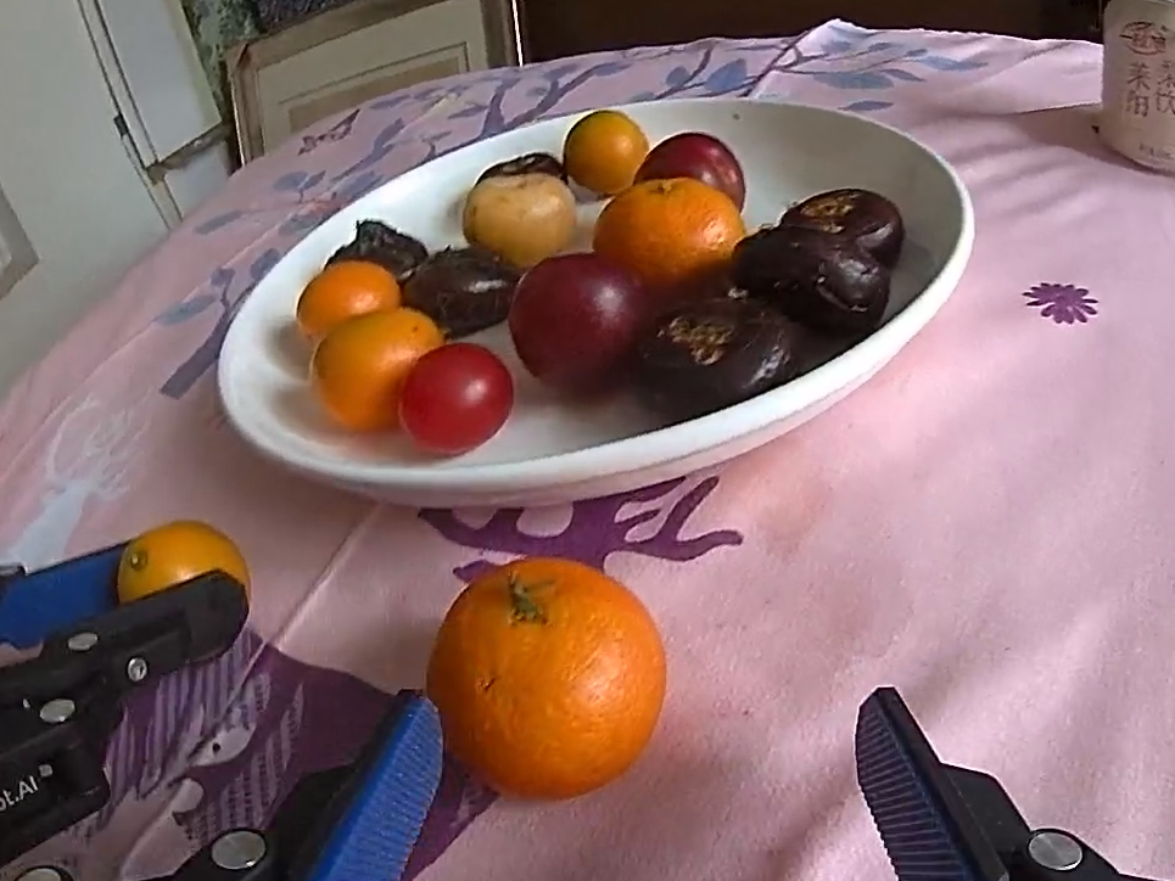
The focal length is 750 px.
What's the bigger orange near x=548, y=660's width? Looks like 4.2 cm.
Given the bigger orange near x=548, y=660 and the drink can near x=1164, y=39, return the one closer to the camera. Looks like the bigger orange.
